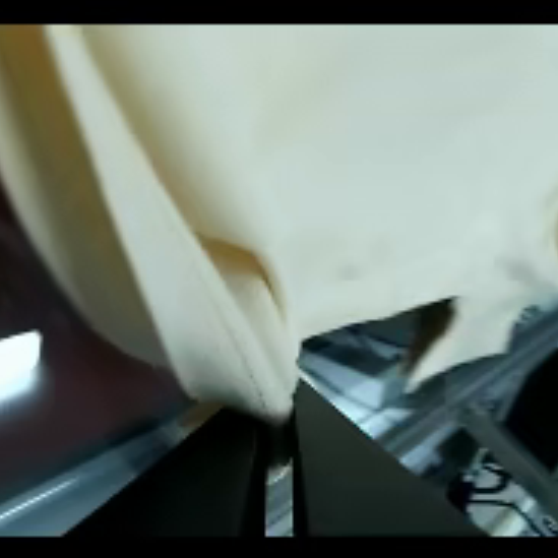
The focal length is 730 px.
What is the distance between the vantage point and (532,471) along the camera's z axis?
1.865ft

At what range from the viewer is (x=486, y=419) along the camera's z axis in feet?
2.047

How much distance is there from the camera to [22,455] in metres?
0.259

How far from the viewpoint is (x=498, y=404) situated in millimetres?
716

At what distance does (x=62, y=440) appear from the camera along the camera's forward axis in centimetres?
27.0

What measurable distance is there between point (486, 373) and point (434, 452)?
0.085 meters

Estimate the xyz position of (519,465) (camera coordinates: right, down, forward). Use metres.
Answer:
(0.189, 0.146, 0.573)

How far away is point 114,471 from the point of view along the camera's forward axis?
30.2 centimetres

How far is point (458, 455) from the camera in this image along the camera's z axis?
2.348 ft

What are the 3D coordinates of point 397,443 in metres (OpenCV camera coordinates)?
(0.092, 0.128, 0.568)

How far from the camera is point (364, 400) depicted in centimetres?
48.8

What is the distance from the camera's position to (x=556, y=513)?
21.05 inches

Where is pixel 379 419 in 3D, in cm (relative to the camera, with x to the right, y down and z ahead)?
(7.2, 10.1, 52.4)

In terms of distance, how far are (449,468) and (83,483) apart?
506 mm
